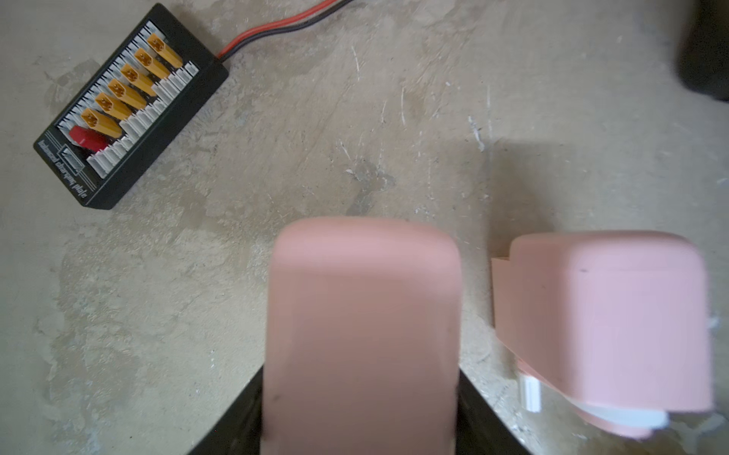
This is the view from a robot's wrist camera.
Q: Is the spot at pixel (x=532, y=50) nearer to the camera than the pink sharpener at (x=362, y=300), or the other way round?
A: pink sharpener at (x=362, y=300)
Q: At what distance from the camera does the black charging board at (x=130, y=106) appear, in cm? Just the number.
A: 19.7
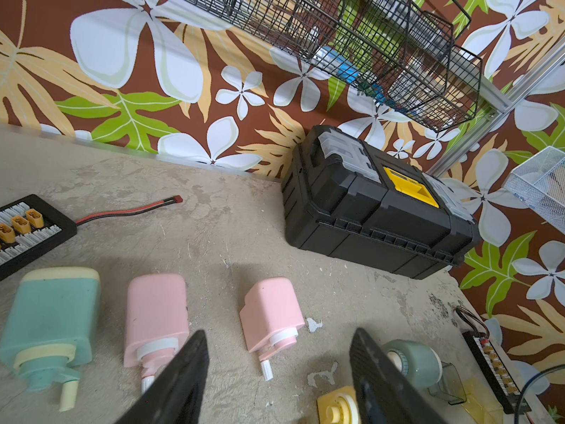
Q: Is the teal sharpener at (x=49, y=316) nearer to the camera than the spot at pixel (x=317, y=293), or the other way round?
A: teal sharpener at (x=49, y=316)
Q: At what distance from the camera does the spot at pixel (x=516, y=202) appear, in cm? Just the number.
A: 64.8
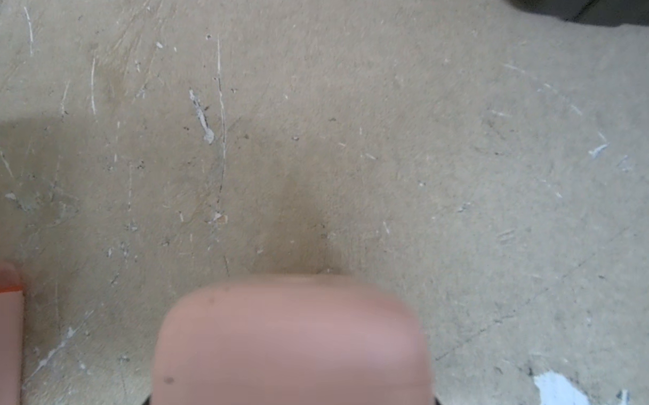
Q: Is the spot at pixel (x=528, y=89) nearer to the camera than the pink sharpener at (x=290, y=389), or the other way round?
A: pink sharpener at (x=290, y=389)
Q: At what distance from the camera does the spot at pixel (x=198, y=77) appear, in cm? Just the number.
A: 15.8
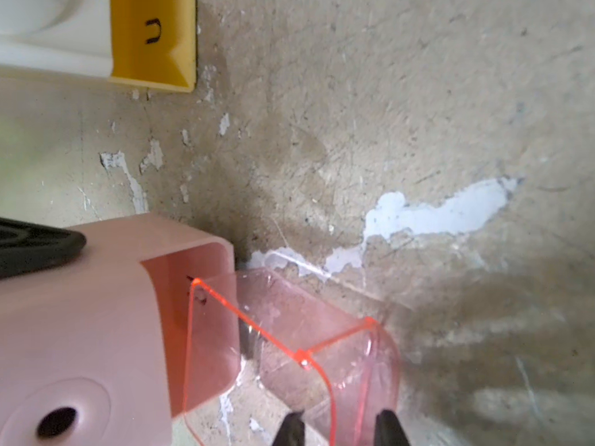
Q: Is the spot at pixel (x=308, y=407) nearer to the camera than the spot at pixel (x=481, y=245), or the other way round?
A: spot at pixel (x=481, y=245)
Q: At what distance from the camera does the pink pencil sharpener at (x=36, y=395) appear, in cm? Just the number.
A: 9.2
